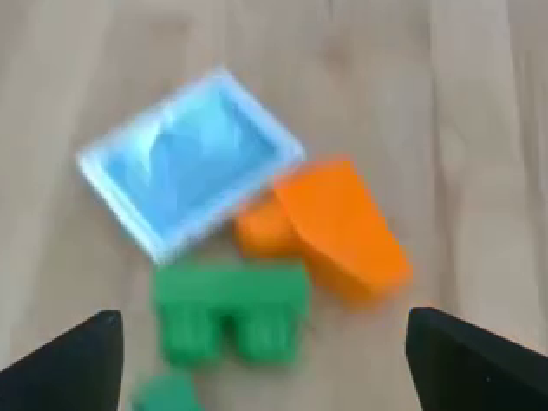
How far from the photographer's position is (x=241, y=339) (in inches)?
8.71

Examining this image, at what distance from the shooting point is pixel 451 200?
0.293 meters

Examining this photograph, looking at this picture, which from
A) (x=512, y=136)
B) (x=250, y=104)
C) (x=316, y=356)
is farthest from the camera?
(x=512, y=136)

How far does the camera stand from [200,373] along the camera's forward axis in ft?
0.774

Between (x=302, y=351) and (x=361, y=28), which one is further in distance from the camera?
(x=361, y=28)

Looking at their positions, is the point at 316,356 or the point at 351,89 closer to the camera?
the point at 316,356

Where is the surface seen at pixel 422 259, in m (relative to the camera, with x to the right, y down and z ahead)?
(0.069, 0.026, 0.275)

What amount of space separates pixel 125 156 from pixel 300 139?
92 millimetres

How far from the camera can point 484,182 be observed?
0.300 metres

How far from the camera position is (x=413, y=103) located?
31.9cm

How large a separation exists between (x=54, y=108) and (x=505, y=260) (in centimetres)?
24.0

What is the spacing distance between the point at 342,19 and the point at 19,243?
22.3 cm

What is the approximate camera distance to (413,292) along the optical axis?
10.49 inches

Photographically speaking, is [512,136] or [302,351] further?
[512,136]

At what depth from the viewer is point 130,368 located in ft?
0.763

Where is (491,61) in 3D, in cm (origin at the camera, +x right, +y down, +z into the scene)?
(12.3, -8.2, 34.0)

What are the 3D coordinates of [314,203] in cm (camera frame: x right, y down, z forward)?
(1.7, -0.1, 24.7)

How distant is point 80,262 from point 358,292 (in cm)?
12.6

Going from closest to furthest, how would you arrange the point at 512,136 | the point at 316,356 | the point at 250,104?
the point at 316,356 → the point at 250,104 → the point at 512,136

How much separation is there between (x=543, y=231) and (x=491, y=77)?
3.78 inches

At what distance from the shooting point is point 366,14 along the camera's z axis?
0.346m

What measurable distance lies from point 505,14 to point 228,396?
281mm

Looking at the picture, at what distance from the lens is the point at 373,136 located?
12.03 inches
